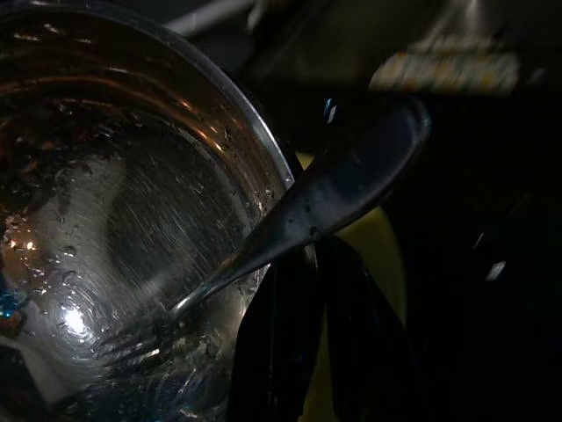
[request] I need to know if point [4, 243] is closer than 9 centimetres to the camera.
[reply] no
[request] Distance of point [151, 59] from the lens? No need to be exact.
[reply] 10 centimetres
[request] From where this photo was taken, how far away is point [238, 226]? No need to be exact.
[reply] 12 centimetres
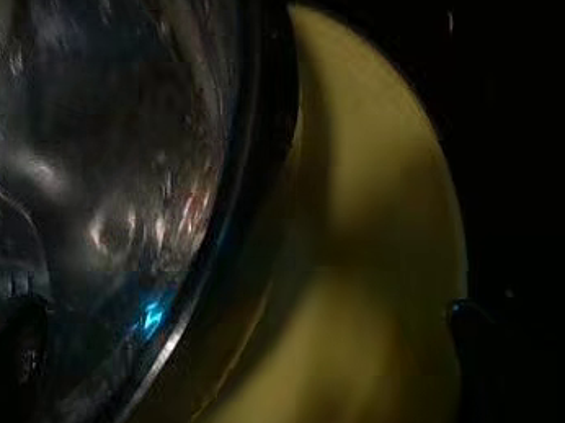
[request] I need to know if point [235, 167] is closer than 4.6 centimetres to the camera.
[reply] no
[request] Distance of point [392, 79] from the lens? No need to be exact.
[reply] 16 centimetres
[request] From where this photo was taken, how far away is point [394, 162]? No need to be exact.
[reply] 15 centimetres
